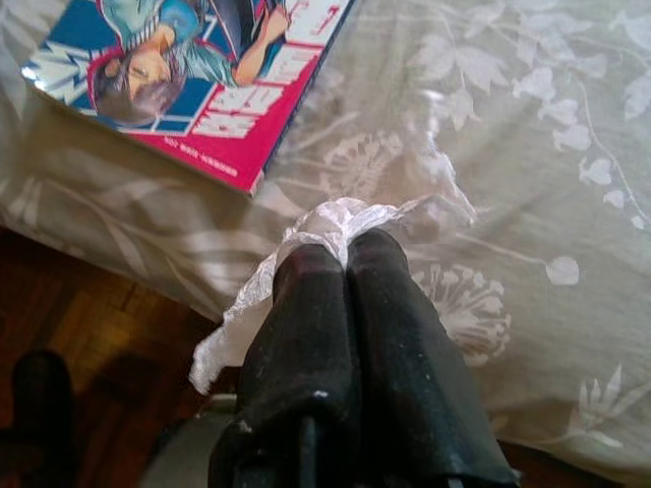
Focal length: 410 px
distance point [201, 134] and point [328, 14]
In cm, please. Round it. 12 centimetres
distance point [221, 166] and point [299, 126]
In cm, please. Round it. 6 centimetres
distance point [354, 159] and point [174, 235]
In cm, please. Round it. 13 centimetres
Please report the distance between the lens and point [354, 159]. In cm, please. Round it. 27 centimetres
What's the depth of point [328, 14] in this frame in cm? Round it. 28 centimetres
